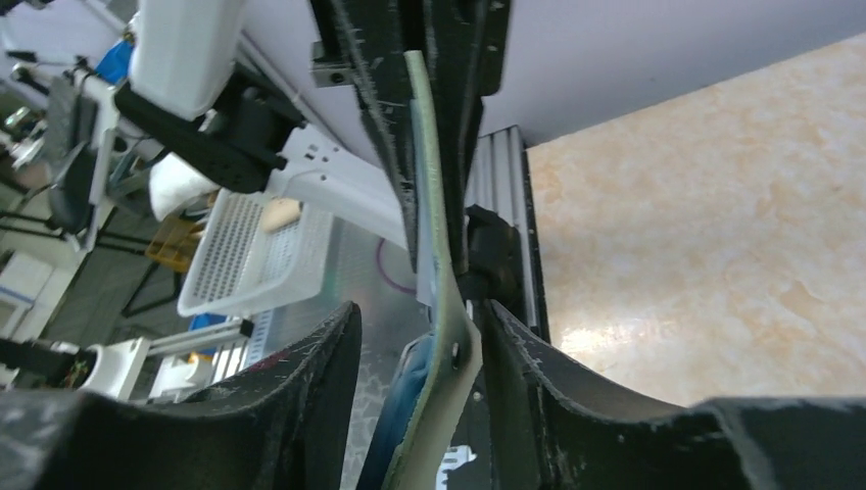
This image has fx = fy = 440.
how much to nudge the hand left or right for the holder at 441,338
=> 0.006 m right
